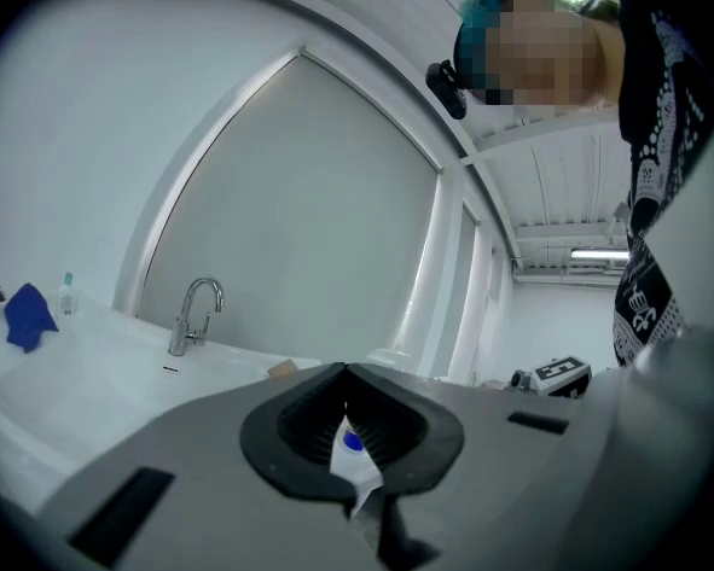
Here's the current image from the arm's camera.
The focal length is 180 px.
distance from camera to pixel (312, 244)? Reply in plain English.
That's 34.9 inches.

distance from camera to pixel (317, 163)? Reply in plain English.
That's 33.5 inches.

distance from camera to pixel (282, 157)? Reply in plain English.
That's 29.0 inches.

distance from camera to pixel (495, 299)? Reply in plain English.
That's 96.3 inches.

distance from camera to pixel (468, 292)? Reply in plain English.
That's 84.1 inches.

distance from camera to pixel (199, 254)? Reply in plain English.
That's 22.8 inches.

